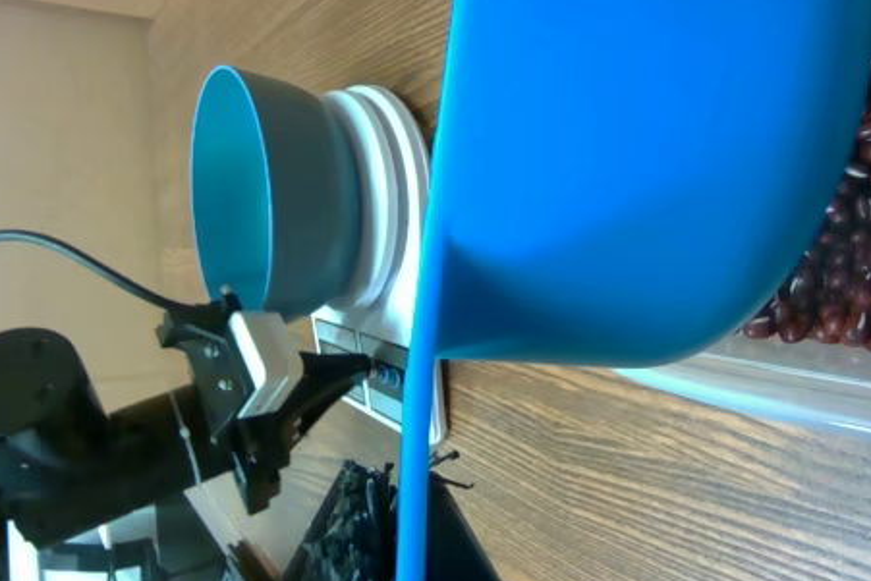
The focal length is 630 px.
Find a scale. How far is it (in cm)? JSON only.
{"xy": [362, 323], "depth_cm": 41.8}
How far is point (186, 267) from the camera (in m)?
0.941
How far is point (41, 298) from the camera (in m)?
1.052
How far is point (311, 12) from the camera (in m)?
0.510
